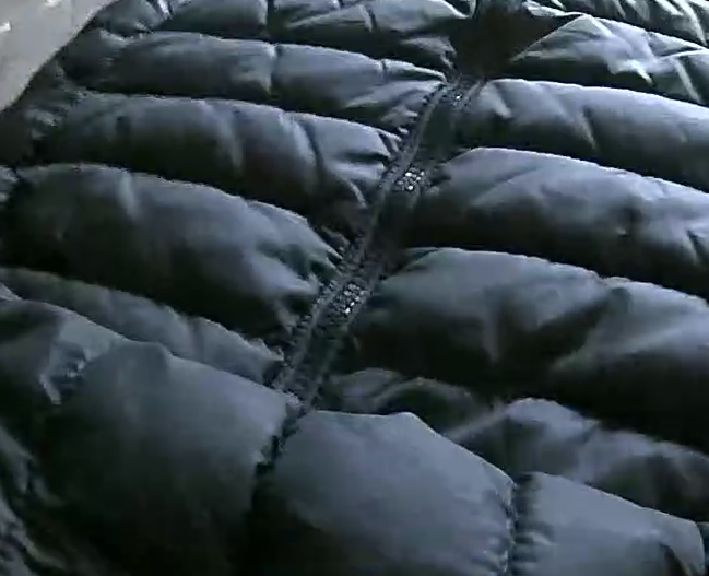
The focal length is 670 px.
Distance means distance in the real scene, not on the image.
dist the point at (685, 543) to the point at (606, 109)? Write numbers in words.
one hundred fifty-four millimetres
From this vantage point, how far off is the point at (451, 62)? Write numbers in words.
two hundred fifty millimetres
Can you tell if the point at (271, 340) is closer to the camera than the point at (685, 543)? True or false?
false
Is the point at (356, 510) less than 200 millimetres out from the lens? True or false?
true
What depth does the camera see the point at (606, 109) at? Write numbers in words.
two hundred twelve millimetres
please estimate depth for the point at (440, 200)
Write numbers in words.
two hundred millimetres
distance from camera to the point at (91, 84)? Write numbers in words.
two hundred sixty-six millimetres
